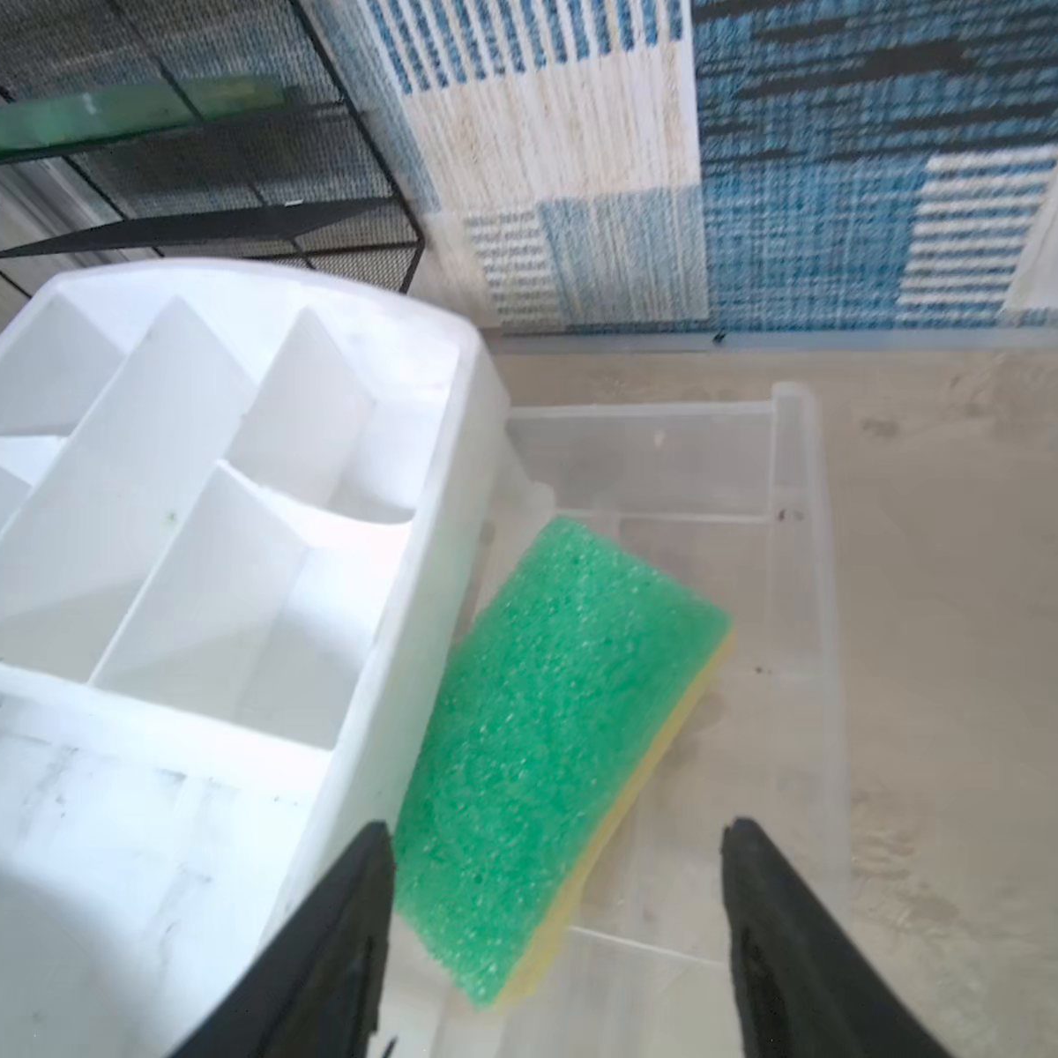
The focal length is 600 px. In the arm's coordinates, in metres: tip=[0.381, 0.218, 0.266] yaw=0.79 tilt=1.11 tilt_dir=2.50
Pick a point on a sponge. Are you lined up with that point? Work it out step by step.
Sponge: at (577, 670)
Where the gripper would land if lowered vertically: (694, 948)
Offset right in the image ~ -0.012 m
Offset up in the image ~ 0.059 m
Image right, in the arm's axes = (cos(yaw), sin(yaw)) = (cos(0.79), sin(0.79)) = (0.704, 0.710)
Image up, in the arm's axes = (-sin(yaw), cos(yaw)) = (-0.710, 0.704)
Move = offset right * image right + offset up * image up = -0.012 * (0.704, 0.710) + 0.059 * (-0.710, 0.704) = (-0.050, 0.033) m
New position = tip + move = (0.381, 0.218) + (-0.050, 0.033) = (0.331, 0.251) m
Distance to move = sqrt((-0.050)**2 + 0.033**2) = 0.060 m
Lined up (within 0.02 m)? 0.060 >= 0.02, so no
